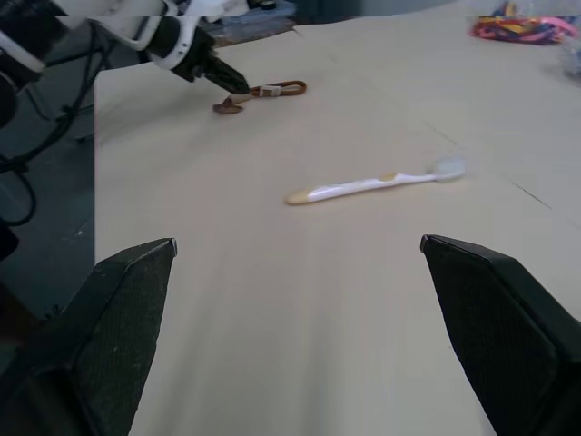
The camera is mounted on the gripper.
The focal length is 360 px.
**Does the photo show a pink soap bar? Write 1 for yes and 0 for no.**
0

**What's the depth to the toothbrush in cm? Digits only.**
33.9

